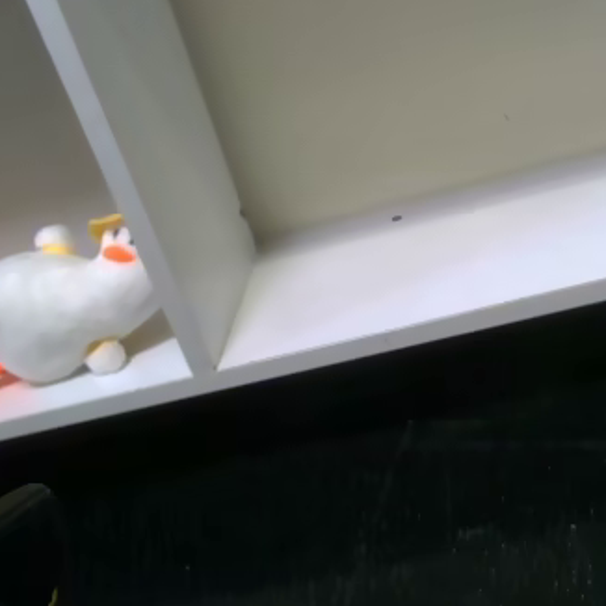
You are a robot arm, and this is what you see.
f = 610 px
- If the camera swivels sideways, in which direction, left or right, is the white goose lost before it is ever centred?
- Right
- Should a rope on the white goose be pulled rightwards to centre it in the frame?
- Yes
